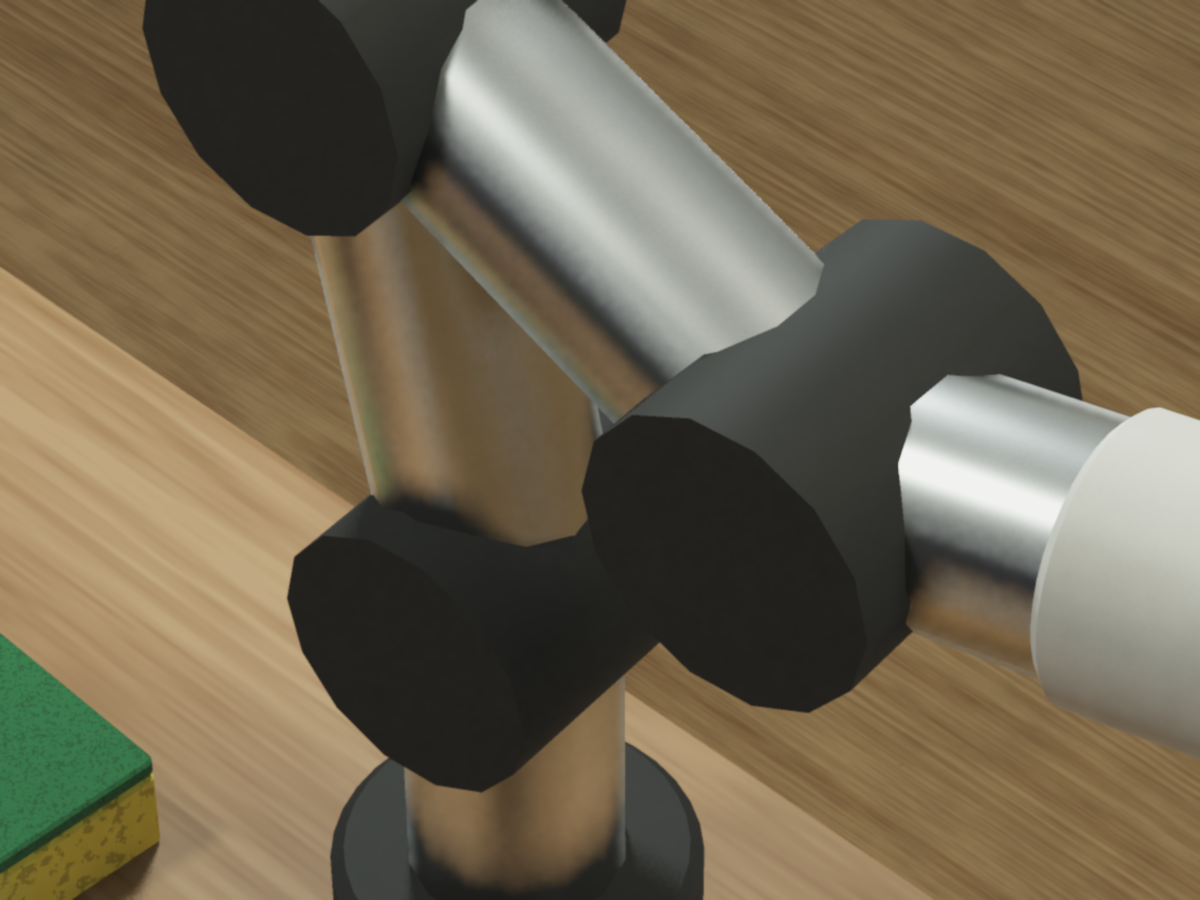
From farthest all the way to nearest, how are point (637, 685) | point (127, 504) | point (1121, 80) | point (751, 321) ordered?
point (1121, 80), point (637, 685), point (127, 504), point (751, 321)

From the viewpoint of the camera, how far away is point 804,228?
114.40 inches

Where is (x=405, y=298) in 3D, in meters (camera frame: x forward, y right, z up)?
(1.049, -0.048, 0.037)

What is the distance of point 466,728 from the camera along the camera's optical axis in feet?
3.633

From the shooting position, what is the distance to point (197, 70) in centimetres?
102.4

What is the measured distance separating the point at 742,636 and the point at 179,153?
2.038 metres

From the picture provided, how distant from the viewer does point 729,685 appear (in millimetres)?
987

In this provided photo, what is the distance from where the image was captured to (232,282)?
2867 mm

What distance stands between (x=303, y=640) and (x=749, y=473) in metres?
0.231

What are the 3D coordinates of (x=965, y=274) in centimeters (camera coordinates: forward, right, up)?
(97.7, 8.4, 4.0)

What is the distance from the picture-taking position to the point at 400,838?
3.965ft

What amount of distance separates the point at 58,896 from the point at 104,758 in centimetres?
4.2

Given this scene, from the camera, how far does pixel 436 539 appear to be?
3.569 ft

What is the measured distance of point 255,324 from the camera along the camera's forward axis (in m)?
2.835

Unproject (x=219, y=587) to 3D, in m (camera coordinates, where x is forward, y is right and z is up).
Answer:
(1.334, -0.119, -0.043)

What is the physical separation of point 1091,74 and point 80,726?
1.890 metres

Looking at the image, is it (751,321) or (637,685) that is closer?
(751,321)

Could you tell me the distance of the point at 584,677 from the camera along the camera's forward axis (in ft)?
3.626

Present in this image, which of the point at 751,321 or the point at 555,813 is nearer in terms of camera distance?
the point at 751,321

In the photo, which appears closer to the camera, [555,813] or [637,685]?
[555,813]

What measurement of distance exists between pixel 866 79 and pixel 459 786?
1.947 metres

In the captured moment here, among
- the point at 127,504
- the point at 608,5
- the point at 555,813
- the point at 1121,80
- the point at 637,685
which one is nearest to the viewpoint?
the point at 608,5

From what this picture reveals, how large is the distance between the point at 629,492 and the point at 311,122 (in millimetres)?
120
